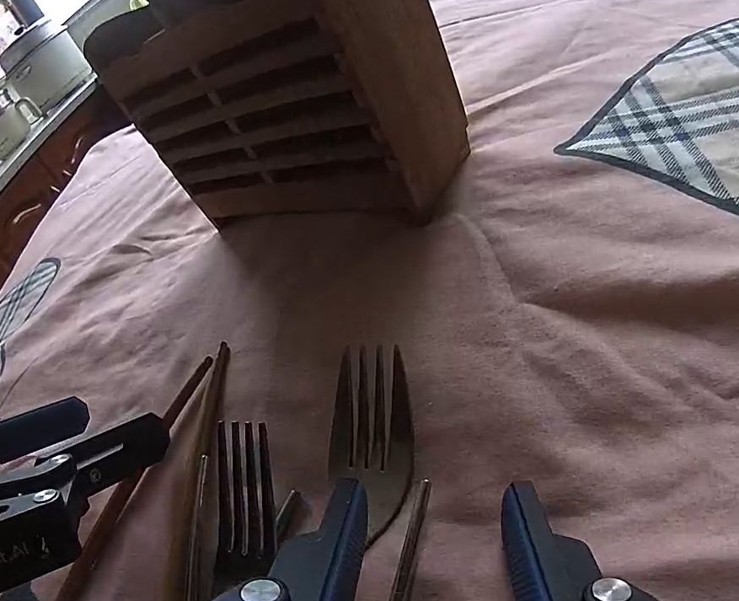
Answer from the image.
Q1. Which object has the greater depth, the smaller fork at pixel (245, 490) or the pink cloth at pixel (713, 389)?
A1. The smaller fork.

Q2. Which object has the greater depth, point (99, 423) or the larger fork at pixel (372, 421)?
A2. Point (99, 423).

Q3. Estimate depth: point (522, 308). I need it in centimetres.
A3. Around 15.9 cm.

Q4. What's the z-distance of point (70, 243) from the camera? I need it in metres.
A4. Around 0.411 m.

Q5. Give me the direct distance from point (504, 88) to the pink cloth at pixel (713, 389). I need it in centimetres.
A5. Around 20.3 cm.

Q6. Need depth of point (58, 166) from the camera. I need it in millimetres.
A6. Around 1196 mm.

